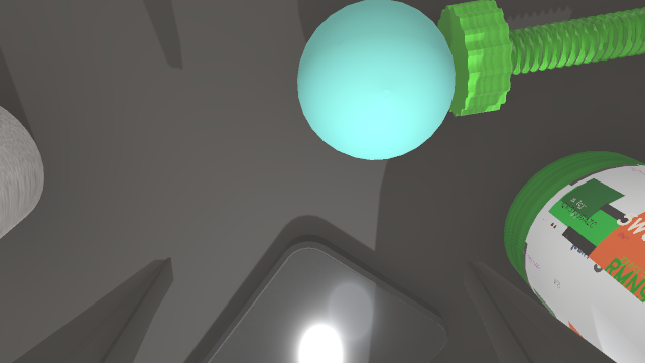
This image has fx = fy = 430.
Report the depth value at the ball seen at [376, 80]. Reply in plain English.
The distance between the lens and the ball seen at [376, 80] is 0.091 metres.
Depth-wise, the point at [211, 142] or the point at [561, 44]: which comes first? Reply in plain English.
Of the point at [211, 142] and the point at [561, 44], the lower depth value goes to the point at [561, 44].
Let me know the depth of the bolt seen at [531, 48]. Reply in plain English.
Measured from the camera, the bolt seen at [531, 48] is 0.109 metres away.
what is distance of the point at [333, 128] to the camera
Reply in plain English.
The point at [333, 128] lies at roughly 0.100 metres from the camera.
